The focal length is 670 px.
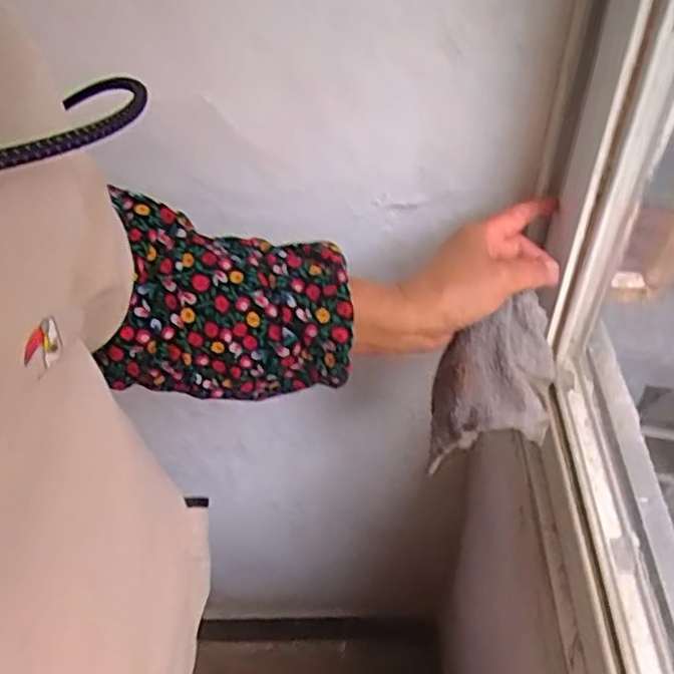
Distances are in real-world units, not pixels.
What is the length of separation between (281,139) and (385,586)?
779 mm

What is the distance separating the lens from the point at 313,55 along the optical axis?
0.414 m

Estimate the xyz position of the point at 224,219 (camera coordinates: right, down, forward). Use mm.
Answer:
(-87, -90, 512)

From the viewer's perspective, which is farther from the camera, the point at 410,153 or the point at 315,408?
the point at 315,408

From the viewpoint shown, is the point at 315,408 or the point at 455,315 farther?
the point at 315,408

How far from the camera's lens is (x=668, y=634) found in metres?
0.471

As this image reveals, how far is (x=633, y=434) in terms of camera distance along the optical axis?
0.574 meters

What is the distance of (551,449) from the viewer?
0.490 meters

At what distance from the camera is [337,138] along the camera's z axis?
1.522 ft

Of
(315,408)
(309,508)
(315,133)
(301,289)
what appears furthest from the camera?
(309,508)

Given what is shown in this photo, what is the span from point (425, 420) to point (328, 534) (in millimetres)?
294

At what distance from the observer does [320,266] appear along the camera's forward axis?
0.416 m

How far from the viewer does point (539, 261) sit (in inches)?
17.08

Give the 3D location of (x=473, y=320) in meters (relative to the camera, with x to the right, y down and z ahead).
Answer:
(0.086, -0.010, 0.420)

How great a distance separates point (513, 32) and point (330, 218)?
0.582 ft

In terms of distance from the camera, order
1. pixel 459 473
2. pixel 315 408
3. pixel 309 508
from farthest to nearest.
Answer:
pixel 309 508, pixel 459 473, pixel 315 408

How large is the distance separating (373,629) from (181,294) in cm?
92.1

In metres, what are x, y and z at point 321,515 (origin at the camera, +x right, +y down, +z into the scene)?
(-0.021, 0.240, 0.899)

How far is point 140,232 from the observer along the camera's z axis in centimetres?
39.8

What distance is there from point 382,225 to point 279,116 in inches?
4.67

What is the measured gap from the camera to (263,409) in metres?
0.726

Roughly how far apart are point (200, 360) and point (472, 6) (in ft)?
0.885

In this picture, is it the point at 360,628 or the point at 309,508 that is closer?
the point at 309,508
